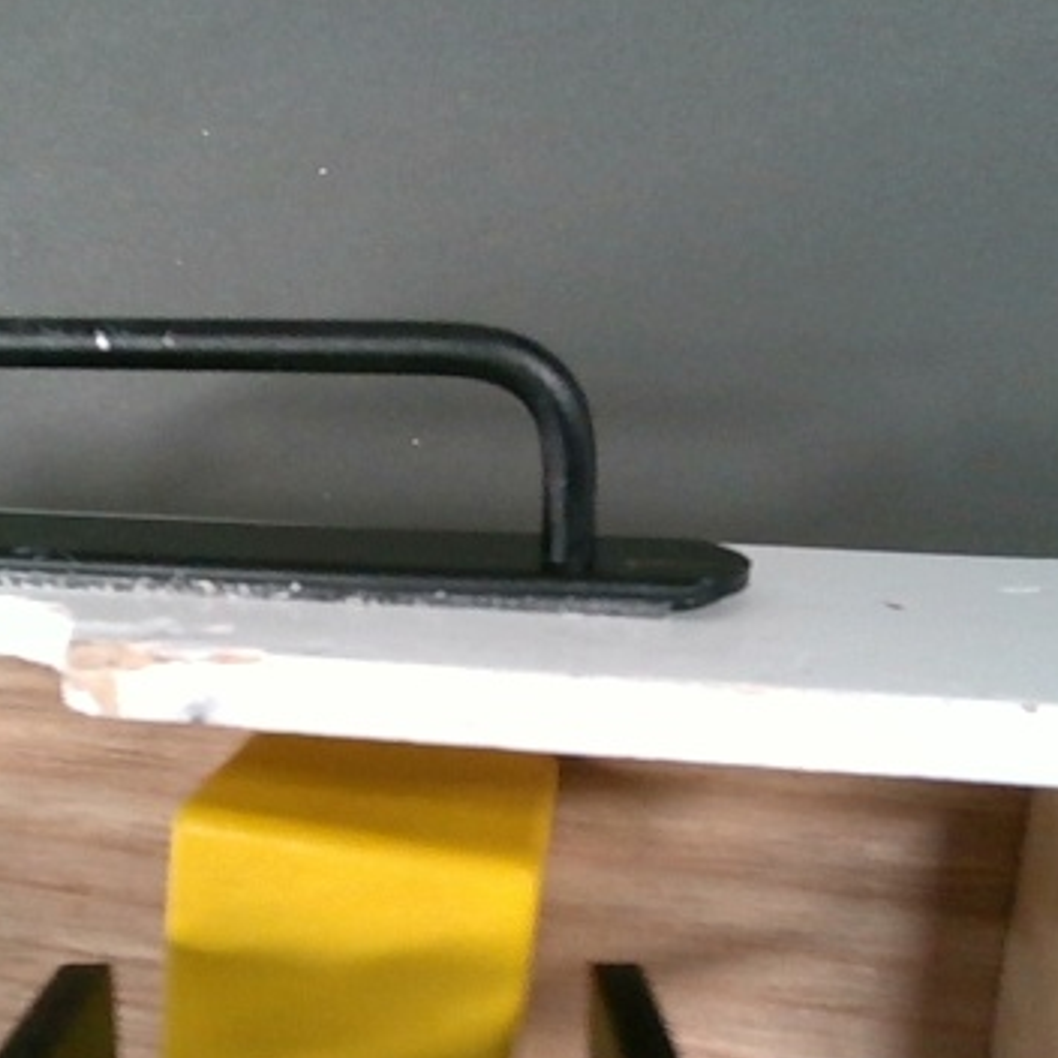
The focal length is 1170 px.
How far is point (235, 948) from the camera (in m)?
0.150
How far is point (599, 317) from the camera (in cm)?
28.7
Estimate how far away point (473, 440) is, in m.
0.299
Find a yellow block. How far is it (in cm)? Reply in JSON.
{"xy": [347, 948], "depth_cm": 14.8}
